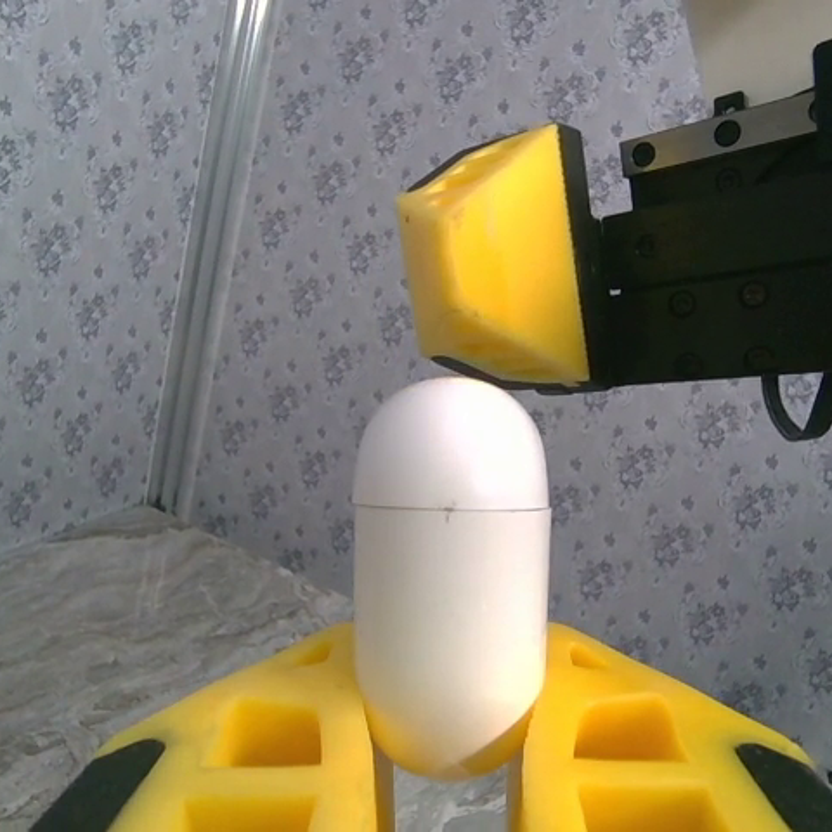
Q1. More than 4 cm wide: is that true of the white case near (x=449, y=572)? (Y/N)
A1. N

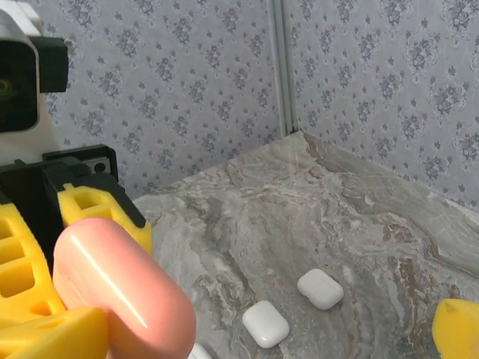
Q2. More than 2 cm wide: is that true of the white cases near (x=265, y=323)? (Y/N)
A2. Y

